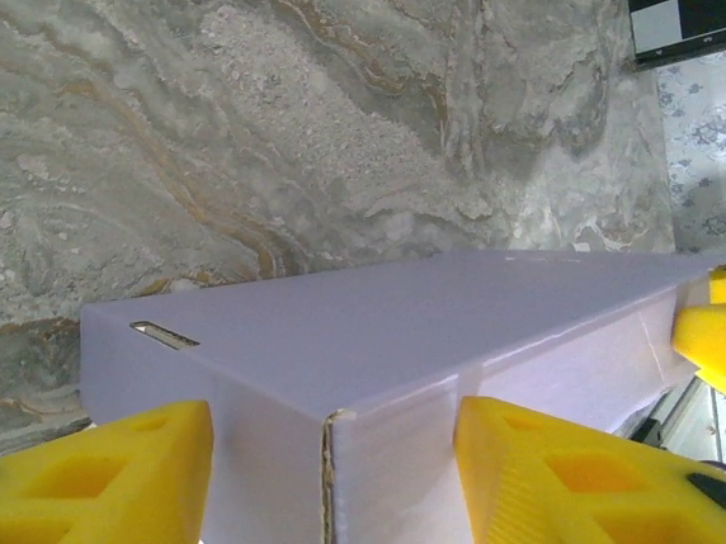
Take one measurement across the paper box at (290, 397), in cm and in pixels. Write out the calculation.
Actual size ≈ 19.5 cm
Edge pixels: (83, 397), (655, 397)
Size in pixels = 655 − 83 = 572 px
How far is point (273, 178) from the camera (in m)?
0.23
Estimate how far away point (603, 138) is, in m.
0.46
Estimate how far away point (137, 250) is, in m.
0.20
